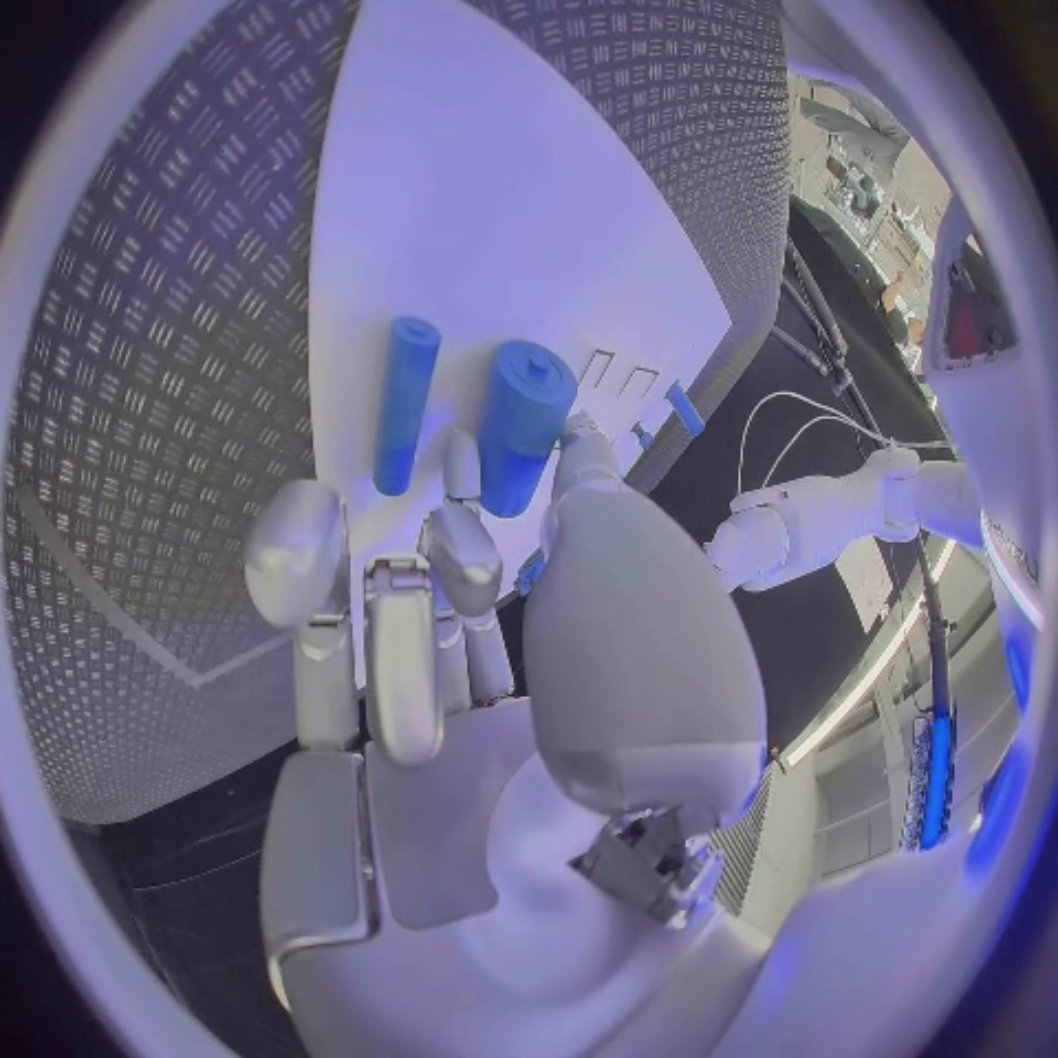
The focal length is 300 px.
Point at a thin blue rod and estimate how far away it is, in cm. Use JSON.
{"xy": [404, 402], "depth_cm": 7.7}
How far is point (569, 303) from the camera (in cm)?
10.9
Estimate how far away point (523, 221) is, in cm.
7.3
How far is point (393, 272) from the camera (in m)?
0.062
